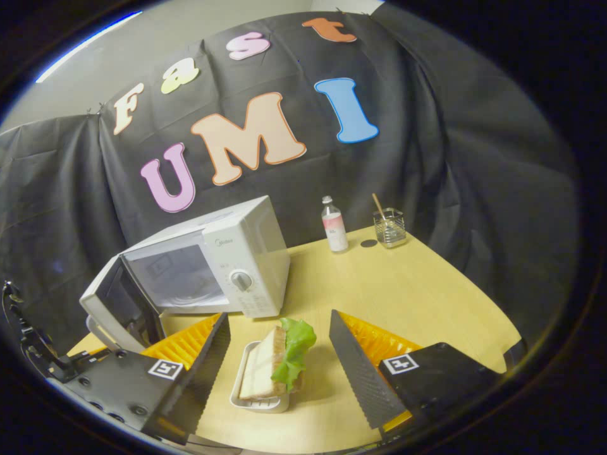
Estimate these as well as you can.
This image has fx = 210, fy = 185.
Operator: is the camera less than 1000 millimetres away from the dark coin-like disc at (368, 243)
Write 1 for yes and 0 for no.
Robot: 1
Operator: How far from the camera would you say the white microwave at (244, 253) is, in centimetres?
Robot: About 34.1 centimetres.
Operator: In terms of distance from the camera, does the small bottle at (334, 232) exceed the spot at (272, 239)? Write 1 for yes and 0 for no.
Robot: 1
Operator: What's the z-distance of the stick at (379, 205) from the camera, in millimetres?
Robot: About 602 millimetres.
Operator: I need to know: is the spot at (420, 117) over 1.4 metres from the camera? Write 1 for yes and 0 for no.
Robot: 0
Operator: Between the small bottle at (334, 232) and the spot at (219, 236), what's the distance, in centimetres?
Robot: About 36.0 centimetres.
